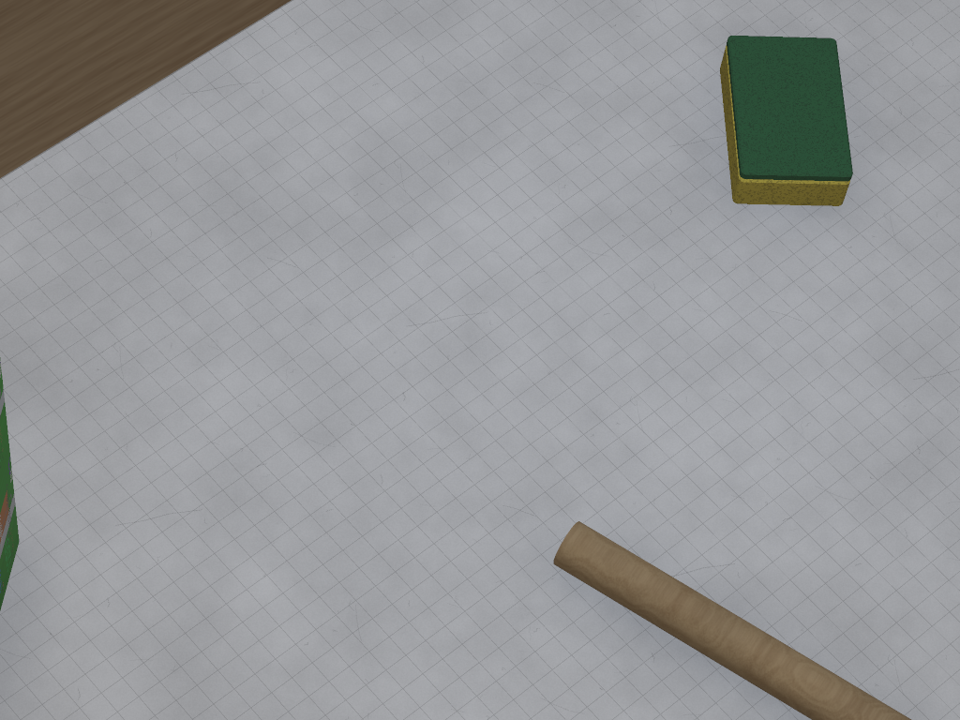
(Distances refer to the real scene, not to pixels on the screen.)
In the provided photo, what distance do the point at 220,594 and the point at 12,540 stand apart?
10.5 cm

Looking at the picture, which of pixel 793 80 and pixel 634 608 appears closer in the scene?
pixel 634 608

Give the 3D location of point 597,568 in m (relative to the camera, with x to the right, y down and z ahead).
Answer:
(0.058, 0.103, 1.411)

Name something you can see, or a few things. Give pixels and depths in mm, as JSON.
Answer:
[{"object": "sponge", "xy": [785, 121], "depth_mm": 1556}]

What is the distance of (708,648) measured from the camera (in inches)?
55.11

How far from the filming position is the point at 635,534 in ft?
4.753

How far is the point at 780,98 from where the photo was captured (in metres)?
1.564

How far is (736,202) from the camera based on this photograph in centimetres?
155.9

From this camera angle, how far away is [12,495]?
4.493 feet

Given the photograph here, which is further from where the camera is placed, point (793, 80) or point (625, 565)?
point (793, 80)

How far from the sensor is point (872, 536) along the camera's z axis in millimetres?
1460

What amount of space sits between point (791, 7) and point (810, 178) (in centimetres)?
14.2

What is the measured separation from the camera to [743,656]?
4.571 feet

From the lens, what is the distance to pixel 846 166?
1.544m

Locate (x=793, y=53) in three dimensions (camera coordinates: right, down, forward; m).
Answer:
(0.173, -0.169, 1.581)

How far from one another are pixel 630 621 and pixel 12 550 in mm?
307

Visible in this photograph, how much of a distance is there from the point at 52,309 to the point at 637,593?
0.341m
